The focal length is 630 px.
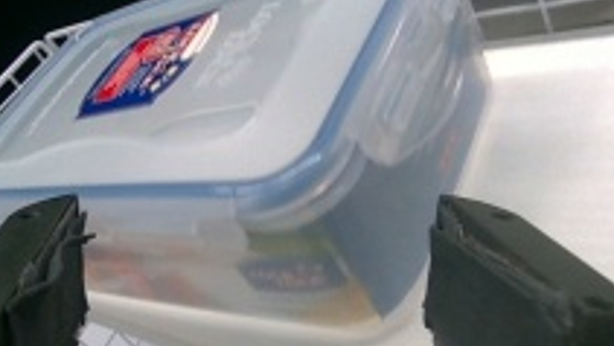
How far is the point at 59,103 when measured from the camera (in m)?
0.245

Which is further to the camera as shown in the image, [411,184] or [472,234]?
[411,184]

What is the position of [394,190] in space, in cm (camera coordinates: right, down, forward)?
(2.2, 0.5, 17.2)

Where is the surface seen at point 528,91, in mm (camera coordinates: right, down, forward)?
(74, -27, 232)

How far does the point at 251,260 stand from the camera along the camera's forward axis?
0.170 meters

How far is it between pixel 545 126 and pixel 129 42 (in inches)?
6.18

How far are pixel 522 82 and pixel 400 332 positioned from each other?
10.6 centimetres

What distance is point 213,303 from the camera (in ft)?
0.695

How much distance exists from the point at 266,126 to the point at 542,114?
104mm

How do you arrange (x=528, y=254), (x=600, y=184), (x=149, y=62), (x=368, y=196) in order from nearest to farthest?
1. (x=528, y=254)
2. (x=368, y=196)
3. (x=600, y=184)
4. (x=149, y=62)

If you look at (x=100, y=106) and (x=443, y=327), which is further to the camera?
(x=100, y=106)

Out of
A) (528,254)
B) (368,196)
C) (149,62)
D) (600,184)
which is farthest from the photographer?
(149,62)

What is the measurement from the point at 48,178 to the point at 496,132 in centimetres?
15.1

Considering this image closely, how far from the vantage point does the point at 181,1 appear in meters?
0.259

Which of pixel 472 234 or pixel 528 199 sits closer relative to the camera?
pixel 472 234

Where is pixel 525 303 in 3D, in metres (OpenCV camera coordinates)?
(0.026, 0.016, 0.083)

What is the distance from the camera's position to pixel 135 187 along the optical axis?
0.173 m

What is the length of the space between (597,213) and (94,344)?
1.558 ft

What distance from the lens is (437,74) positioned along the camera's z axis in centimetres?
18.7

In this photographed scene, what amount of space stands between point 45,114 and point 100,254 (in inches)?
2.73

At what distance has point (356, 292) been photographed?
0.565ft

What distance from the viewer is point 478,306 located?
0.093 m

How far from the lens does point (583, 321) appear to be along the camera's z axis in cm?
7.4
